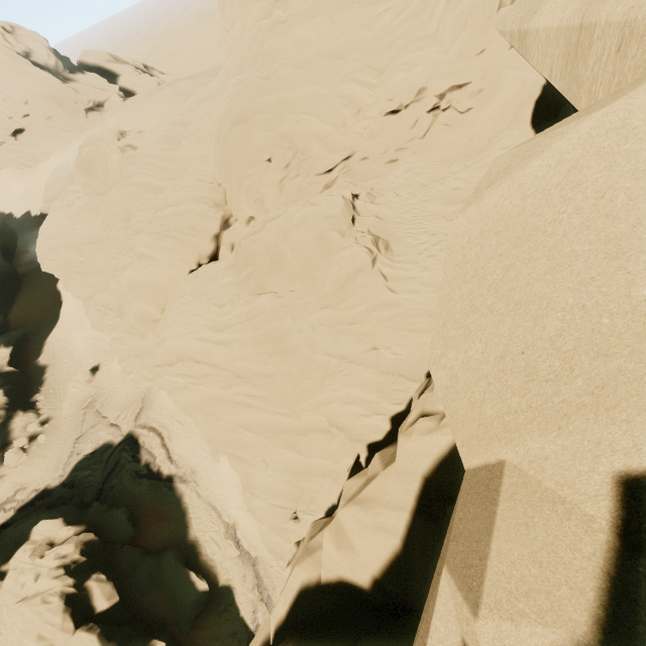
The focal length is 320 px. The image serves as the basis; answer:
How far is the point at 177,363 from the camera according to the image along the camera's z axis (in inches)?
793

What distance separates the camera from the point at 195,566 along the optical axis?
2164 centimetres

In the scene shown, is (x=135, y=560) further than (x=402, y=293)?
Yes

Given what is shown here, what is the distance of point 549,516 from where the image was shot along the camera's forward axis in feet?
3.73

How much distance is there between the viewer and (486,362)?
1.42 m

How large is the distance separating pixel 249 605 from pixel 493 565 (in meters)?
25.3

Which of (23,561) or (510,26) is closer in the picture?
(510,26)

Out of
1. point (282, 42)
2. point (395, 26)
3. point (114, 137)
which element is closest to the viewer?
point (395, 26)

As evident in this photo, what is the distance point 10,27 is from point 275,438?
103311 mm

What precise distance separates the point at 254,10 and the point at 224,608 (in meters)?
37.5

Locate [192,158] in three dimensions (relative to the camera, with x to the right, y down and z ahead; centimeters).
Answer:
(-1139, -1429, 2814)

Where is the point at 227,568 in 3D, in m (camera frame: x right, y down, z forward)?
(-6.26, 16.13, 21.20)

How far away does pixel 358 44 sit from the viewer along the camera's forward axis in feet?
57.9

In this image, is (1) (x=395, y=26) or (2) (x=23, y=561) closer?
(1) (x=395, y=26)

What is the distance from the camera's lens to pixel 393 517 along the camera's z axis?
620 centimetres

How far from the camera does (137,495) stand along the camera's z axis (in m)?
26.2

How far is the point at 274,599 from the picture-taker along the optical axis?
1952cm

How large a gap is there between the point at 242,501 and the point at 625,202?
2573cm

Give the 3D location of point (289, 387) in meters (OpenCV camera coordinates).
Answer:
(-1.81, 3.44, 17.31)

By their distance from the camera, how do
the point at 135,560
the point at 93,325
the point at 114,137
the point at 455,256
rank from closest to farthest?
the point at 455,256 → the point at 135,560 → the point at 114,137 → the point at 93,325

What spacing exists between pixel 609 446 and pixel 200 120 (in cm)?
3573

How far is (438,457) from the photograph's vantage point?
18.5 ft

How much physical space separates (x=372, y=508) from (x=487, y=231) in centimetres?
671
